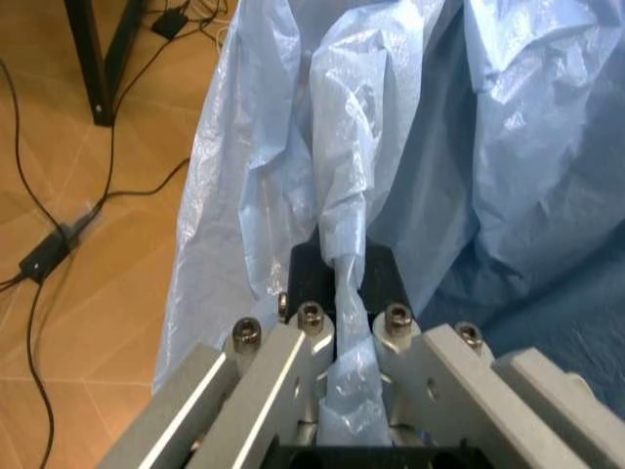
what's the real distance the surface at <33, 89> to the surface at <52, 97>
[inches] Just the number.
2.4
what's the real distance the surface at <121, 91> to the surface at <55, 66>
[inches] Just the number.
9.2
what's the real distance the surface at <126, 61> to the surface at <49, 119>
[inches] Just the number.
13.3
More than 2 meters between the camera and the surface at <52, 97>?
No
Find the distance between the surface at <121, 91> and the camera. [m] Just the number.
1.160
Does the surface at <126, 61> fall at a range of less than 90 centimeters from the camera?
No
